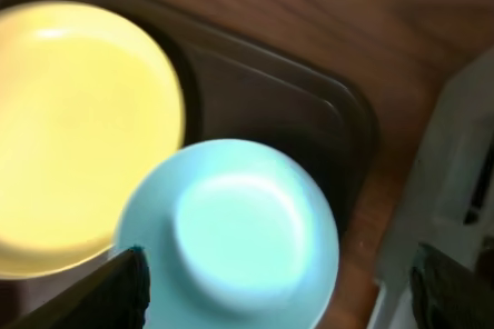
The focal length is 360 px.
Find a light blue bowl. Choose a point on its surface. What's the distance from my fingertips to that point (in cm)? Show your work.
Where the fingertips would meet: pixel (271, 277), depth ≈ 9.5 cm
Light blue bowl: pixel (237, 229), depth ≈ 22.4 cm
Ahead = object depth - fingertip depth = 22.4 - 9.5 = 12.9 cm
Right of the fingertips ≈ -2.2 cm
Down from the fingertips ≈ 1.8 cm
Distance = √(ahead² + right² + down²) = √(12.9² + (-2.2)² + 1.8²) = 13.2 cm
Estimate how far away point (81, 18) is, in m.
0.248
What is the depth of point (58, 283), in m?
0.223
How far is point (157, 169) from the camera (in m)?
0.186
